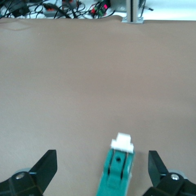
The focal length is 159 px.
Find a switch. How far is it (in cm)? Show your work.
Pixel: (118, 168)
Edge pixels: (104, 163), (130, 170)
Apparent size = √((130 − 104)² + (170 − 163)²) = 27 px
Actual size ≈ 4.3 cm
Depth = focal length × actual size / apparent size = 159 × 4.3 / 27 = 25.3 cm
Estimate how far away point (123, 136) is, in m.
0.277
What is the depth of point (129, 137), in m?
0.275
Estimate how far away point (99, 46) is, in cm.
53.0
